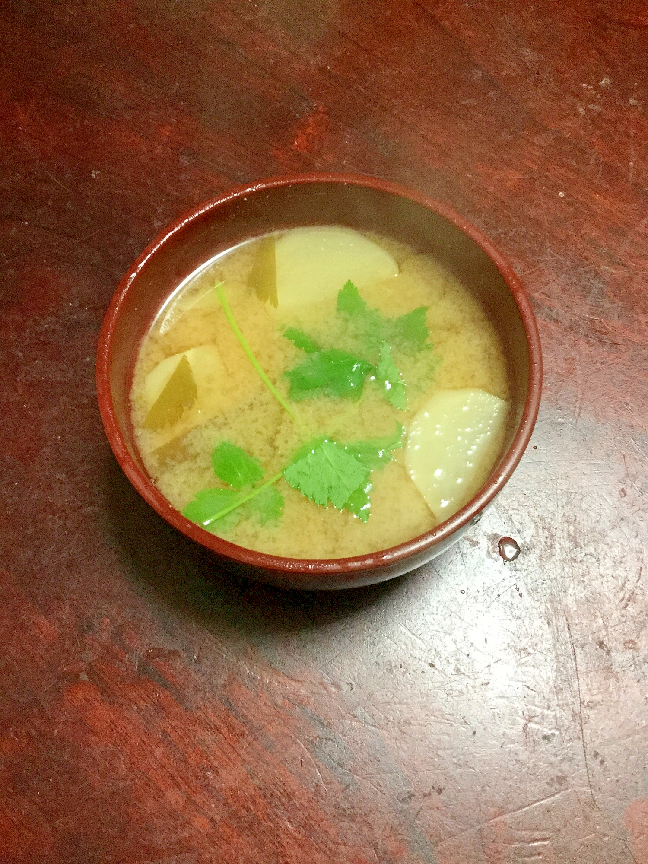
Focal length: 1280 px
What does the soup bowl near (300, 211) measure across? No need to be exact. 12cm.
What's the distance to the turnip slice near (453, 446) from the camera position? No need to be exact. 35cm.
How wide is the bowl rim where the fingers would close on it? No need to be exact. 11cm.
What distance is there between the turnip slice near (453, 446) and the bowl rim near (331, 562)? No need to be exact. 6cm.
closest to cam between the soup bowl near (300, 211) and the bowl rim? The bowl rim.
